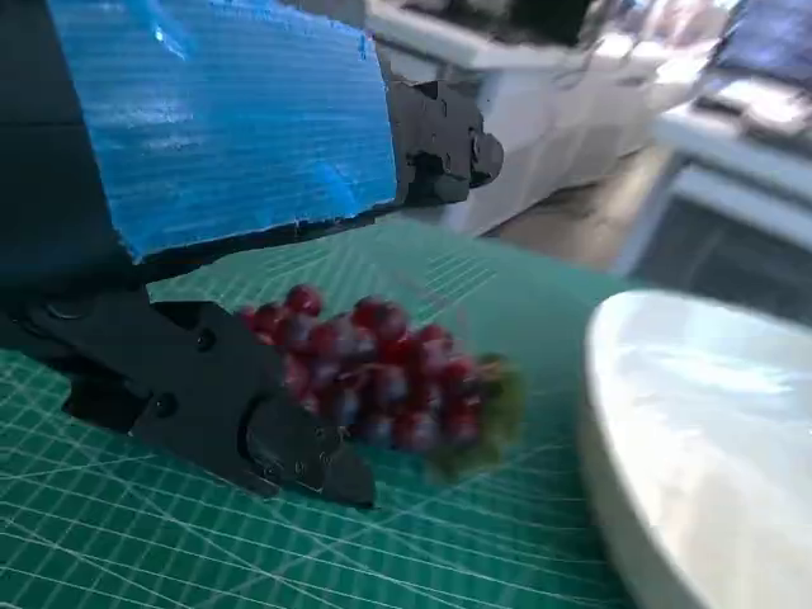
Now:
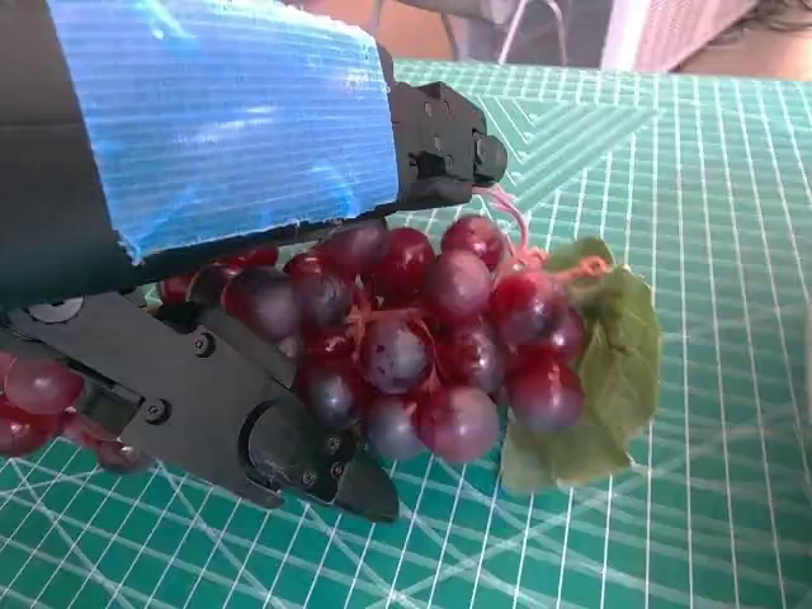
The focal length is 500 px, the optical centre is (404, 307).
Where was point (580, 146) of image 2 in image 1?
[458, 281]
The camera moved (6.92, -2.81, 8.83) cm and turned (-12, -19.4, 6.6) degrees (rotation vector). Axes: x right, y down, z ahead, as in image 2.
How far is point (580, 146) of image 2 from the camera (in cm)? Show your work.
In image 1: (458, 281)
Lens distortion: small
With the camera's turn undone = (458, 281) rotated by (12, 19.4, -6.6) degrees = (639, 146)
Disparity in x = 639 - 580 = 59 px
Pixels from centre = 639 - 404 = 235 px
Depth = (focal length × move right - pixels from centre × move ahead) / disparity = (500 × 6.92 - 235 × 8.83) / 59 = (3460 - 2075.05) / 59 = 1384.95 / 59 = 23.5 cm
